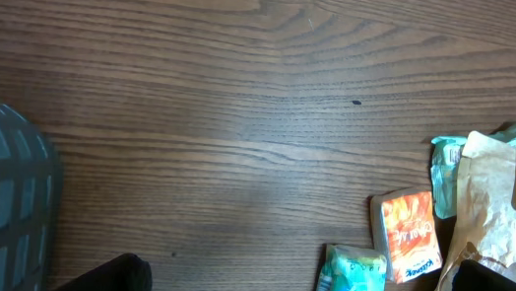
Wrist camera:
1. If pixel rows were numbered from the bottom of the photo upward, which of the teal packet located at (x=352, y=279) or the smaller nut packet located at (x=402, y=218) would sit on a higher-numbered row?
the smaller nut packet
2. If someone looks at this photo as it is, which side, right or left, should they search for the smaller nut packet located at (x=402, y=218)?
right
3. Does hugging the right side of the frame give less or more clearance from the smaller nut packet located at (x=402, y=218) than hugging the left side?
less
